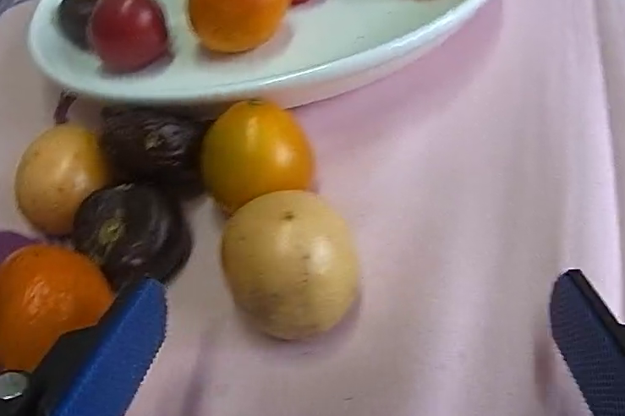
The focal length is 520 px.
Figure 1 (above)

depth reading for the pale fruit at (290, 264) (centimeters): 12.8
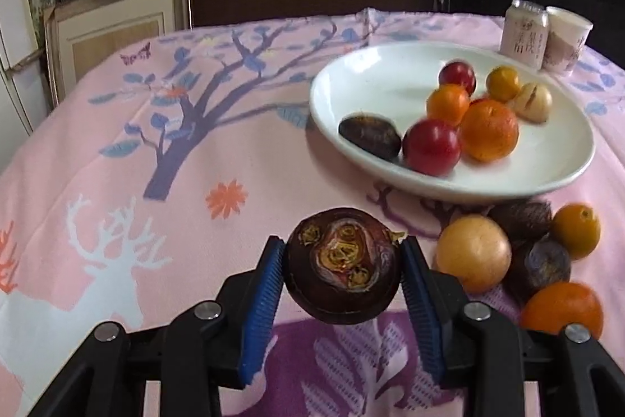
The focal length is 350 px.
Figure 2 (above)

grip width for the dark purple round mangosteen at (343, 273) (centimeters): 3.7
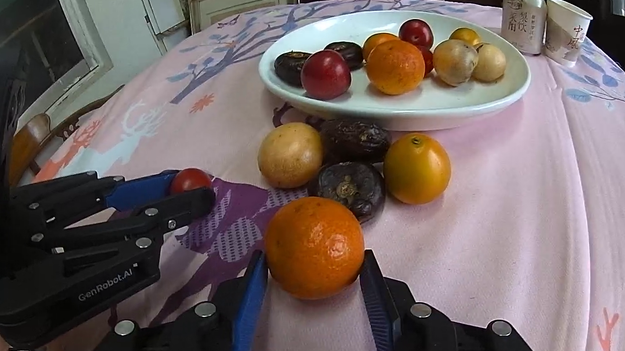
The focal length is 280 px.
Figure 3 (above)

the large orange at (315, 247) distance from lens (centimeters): 10.3
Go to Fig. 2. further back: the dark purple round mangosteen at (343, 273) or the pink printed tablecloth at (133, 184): pink printed tablecloth
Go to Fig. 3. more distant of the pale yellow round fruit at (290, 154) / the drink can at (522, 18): drink can
